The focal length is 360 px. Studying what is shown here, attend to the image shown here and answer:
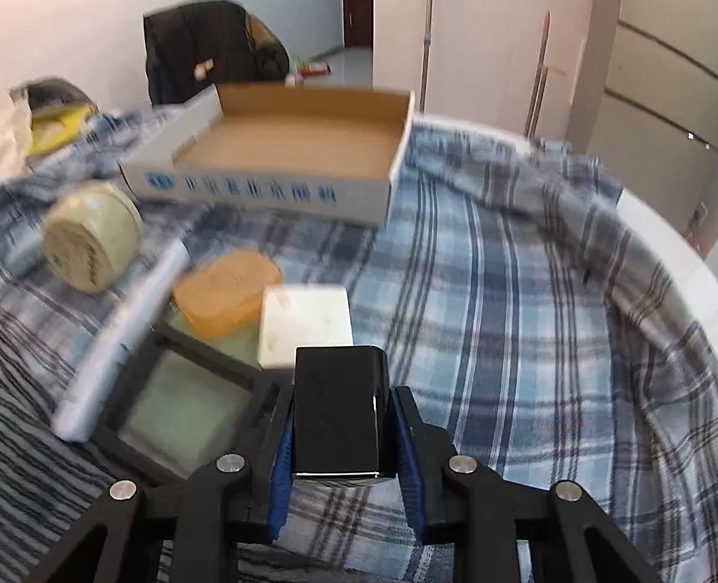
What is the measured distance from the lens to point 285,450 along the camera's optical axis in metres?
0.09

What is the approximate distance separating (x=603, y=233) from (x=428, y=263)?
0.13 meters

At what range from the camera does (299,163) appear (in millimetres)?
313

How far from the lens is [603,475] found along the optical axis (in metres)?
0.14

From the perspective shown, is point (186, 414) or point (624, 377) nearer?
point (186, 414)

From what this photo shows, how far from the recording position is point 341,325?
7.00 inches

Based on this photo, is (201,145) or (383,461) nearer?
(383,461)

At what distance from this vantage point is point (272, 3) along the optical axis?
7.334 ft

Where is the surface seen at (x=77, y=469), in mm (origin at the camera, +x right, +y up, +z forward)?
(-127, -81, 112)

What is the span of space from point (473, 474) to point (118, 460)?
148 mm

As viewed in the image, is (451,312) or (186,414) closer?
(186,414)

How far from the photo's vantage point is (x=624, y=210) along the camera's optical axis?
0.30 meters

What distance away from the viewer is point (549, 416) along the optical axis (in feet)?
0.54

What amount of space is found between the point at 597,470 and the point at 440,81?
1657mm

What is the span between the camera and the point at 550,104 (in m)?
1.27

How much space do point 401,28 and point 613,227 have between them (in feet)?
5.13

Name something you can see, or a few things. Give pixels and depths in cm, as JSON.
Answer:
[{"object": "glossy black box", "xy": [340, 409], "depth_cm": 9.7}, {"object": "plaid-covered worktop", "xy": [518, 287], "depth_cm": 22.5}, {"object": "cardboard tray", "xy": [283, 146], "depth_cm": 33.4}]

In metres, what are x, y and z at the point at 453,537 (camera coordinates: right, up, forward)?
(0.021, -0.052, 0.062)
